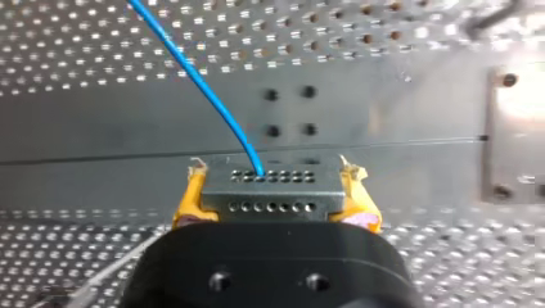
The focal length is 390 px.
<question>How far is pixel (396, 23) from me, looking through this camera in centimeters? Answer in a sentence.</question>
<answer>From where the picture was taken, pixel (396, 23) is about 30.0 cm away.</answer>
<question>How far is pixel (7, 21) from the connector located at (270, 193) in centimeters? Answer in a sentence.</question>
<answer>The vector from pixel (7, 21) to the connector located at (270, 193) has a length of 39.3 cm.</answer>
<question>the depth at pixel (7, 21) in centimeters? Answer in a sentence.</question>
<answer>From the viewpoint of this photo, pixel (7, 21) is 37.1 cm away.</answer>
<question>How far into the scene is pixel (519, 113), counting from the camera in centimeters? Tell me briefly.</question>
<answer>Pixel (519, 113) sits 28.9 cm from the camera.</answer>
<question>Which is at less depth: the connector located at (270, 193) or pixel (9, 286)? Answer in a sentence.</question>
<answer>The connector located at (270, 193) and pixel (9, 286) differ in depth, and the closer of them is the connector located at (270, 193).</answer>
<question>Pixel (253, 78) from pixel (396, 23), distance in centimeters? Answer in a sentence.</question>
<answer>The segment joining pixel (253, 78) and pixel (396, 23) has a length of 12.2 cm.</answer>
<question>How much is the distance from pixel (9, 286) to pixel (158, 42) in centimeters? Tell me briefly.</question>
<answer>The Euclidean distance from pixel (9, 286) to pixel (158, 42) measures 34.3 cm.</answer>
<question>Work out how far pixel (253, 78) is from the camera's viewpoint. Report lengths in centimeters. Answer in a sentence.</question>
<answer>From where the picture was taken, pixel (253, 78) is about 33.4 cm away.</answer>
